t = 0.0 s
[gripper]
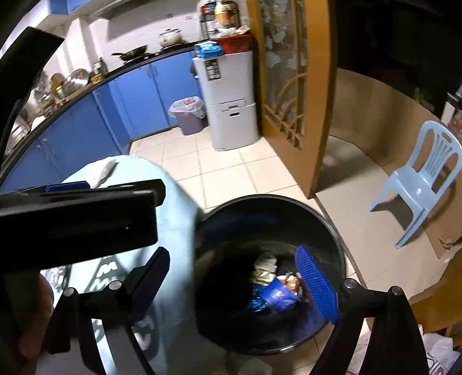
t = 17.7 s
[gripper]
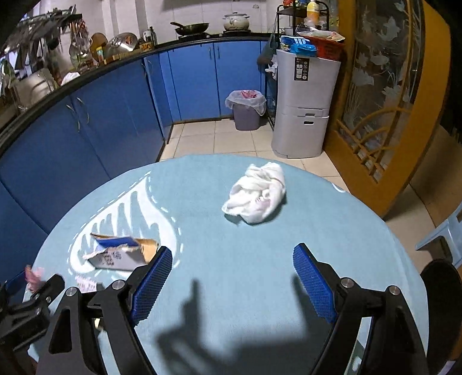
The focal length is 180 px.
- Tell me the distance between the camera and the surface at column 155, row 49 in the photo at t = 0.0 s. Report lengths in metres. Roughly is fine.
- ~1.40 m.
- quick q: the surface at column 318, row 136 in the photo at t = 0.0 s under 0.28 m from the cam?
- No.
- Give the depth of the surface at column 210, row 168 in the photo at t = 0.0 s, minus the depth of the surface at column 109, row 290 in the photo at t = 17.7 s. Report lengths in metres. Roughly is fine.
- 1.18 m.
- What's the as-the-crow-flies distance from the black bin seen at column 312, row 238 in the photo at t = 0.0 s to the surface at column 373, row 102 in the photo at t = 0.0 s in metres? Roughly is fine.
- ~1.35 m.
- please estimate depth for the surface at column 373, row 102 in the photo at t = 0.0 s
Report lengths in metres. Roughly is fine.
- ~0.93 m.
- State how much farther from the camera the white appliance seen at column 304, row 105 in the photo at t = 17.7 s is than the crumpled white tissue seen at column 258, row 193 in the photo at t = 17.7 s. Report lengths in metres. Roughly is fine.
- ~0.75 m.
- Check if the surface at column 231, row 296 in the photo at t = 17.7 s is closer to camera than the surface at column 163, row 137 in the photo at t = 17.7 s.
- Yes.
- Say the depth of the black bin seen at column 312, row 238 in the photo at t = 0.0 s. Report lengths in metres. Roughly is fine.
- ~0.25 m.
